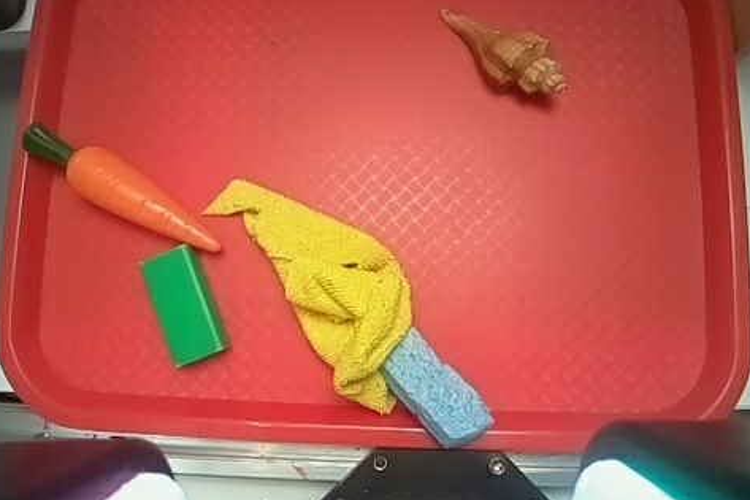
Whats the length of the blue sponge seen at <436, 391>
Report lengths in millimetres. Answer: 57 mm
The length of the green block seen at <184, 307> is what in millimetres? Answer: 58 mm
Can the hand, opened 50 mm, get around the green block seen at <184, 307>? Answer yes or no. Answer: yes
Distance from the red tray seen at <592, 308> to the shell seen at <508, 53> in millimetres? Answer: 145 mm
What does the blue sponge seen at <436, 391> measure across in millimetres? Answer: 28 mm
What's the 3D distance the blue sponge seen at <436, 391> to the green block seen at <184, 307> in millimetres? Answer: 134 mm
